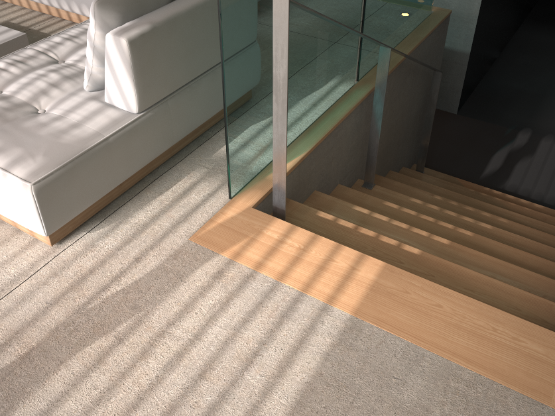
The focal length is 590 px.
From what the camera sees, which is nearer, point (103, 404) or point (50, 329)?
point (103, 404)

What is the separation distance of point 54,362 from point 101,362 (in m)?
0.16

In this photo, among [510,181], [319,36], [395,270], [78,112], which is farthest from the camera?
[510,181]

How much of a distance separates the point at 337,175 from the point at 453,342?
63.7 inches

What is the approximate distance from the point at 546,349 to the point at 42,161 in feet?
6.62

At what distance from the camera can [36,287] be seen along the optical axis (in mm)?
2325

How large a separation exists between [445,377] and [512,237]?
1.78 meters

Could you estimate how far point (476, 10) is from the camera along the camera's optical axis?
5495mm

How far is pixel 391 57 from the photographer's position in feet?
12.8

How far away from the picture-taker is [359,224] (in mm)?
3114

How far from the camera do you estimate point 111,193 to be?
2.68 meters

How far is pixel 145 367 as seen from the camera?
2049 millimetres

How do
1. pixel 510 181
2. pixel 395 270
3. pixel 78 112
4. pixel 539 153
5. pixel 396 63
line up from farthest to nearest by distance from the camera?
1. pixel 539 153
2. pixel 510 181
3. pixel 396 63
4. pixel 78 112
5. pixel 395 270

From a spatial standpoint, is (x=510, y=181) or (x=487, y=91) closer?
(x=510, y=181)

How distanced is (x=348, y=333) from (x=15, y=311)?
1.25 meters

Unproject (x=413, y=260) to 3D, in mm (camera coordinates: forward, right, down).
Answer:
(2680, 617, 238)

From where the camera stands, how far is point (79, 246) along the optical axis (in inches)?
98.4

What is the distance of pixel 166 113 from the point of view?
2.74 m

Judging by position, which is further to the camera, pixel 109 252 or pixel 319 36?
pixel 319 36

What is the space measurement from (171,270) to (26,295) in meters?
0.56

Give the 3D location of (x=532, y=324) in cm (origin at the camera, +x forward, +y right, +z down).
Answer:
(220, 94, 43)

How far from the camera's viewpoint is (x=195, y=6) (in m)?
2.66

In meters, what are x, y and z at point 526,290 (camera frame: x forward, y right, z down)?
(2.77, 1.16, 0.38)
